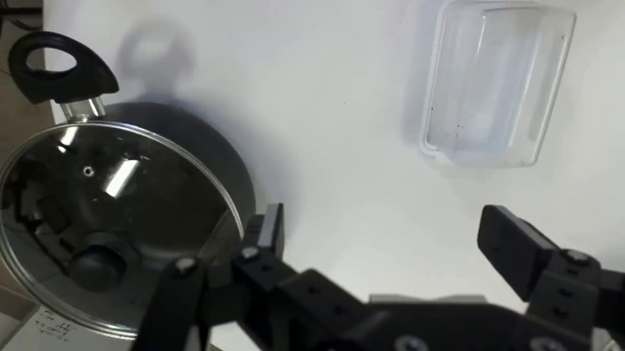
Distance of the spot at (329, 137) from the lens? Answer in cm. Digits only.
41.7
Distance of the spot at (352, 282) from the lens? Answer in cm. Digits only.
50.6
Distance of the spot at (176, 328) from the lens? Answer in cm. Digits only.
8.4
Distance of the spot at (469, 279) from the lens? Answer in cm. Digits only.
49.1
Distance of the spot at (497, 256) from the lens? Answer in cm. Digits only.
14.7
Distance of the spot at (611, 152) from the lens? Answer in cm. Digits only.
41.0
